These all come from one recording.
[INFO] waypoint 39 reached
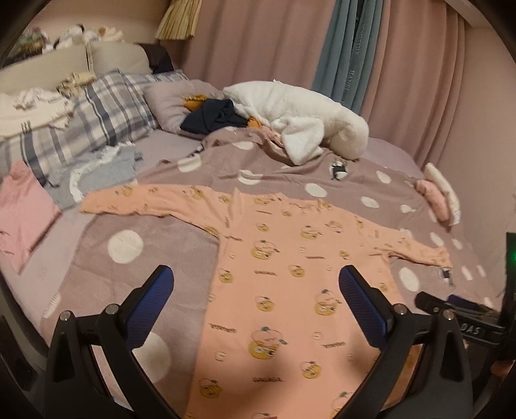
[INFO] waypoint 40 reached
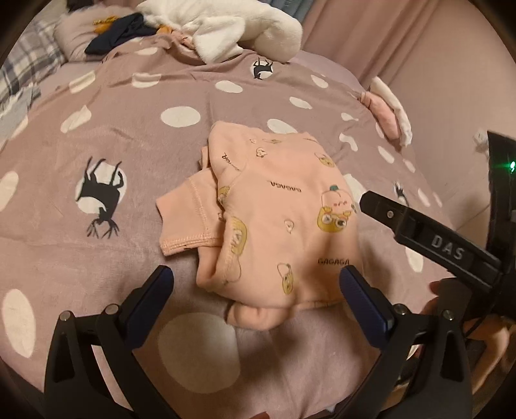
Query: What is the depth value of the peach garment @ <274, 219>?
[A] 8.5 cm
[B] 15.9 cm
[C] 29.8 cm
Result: B
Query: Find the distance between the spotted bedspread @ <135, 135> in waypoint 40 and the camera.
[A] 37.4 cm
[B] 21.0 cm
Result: B
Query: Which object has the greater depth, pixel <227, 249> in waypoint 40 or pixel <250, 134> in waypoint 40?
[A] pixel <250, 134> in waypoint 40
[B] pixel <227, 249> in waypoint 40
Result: A
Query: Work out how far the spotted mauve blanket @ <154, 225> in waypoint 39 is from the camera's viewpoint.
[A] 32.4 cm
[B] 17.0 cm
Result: A
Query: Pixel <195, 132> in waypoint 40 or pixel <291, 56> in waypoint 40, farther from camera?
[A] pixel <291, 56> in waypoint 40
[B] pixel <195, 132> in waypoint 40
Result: A
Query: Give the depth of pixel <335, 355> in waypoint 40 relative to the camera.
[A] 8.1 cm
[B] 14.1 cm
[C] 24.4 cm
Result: B
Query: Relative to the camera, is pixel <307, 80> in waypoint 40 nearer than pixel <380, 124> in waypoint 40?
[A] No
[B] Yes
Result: B
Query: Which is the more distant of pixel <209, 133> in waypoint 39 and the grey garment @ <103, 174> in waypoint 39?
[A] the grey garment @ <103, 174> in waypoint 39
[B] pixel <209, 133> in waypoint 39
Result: B
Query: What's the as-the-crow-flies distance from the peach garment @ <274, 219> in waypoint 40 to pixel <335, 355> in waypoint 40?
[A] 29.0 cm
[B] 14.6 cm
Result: B
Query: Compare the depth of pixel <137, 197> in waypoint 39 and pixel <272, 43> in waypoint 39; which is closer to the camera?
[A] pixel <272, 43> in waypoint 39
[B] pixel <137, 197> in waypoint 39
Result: B
